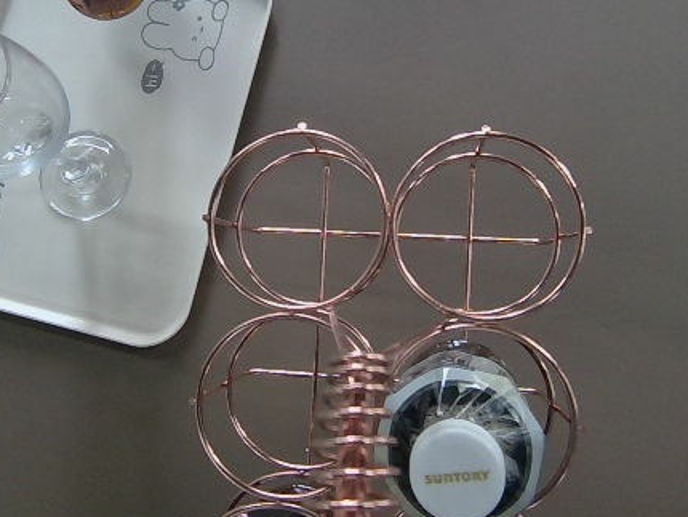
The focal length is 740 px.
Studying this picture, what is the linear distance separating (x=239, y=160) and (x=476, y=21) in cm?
21.0

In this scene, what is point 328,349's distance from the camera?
53.5cm

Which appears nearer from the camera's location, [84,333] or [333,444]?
[333,444]

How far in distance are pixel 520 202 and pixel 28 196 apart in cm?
36.8

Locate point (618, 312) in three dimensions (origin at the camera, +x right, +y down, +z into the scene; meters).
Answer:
(0.190, 0.037, 0.536)

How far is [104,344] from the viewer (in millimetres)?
535

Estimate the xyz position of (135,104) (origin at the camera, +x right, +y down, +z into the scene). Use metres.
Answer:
(-0.161, -0.119, 0.561)

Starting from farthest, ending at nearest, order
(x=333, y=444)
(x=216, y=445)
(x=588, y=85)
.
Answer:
(x=588, y=85) > (x=216, y=445) > (x=333, y=444)

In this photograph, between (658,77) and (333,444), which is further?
(658,77)

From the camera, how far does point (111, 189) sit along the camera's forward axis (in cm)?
54.9

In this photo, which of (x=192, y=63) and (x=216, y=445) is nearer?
(x=216, y=445)

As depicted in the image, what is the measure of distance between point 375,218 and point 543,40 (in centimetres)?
18.6

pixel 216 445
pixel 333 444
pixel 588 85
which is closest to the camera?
pixel 333 444

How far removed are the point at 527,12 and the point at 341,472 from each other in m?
0.42

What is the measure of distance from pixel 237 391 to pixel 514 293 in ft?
0.68

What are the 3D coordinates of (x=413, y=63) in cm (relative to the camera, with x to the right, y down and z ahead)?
(5.3, -14.8, 56.4)

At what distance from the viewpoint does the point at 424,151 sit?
553mm

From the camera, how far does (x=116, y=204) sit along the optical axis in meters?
0.55

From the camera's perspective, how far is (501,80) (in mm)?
561

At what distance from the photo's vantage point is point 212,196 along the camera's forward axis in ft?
1.70

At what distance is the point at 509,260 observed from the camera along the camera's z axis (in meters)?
0.54

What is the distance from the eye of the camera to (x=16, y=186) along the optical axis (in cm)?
55.1

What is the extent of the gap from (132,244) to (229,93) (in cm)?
13.6
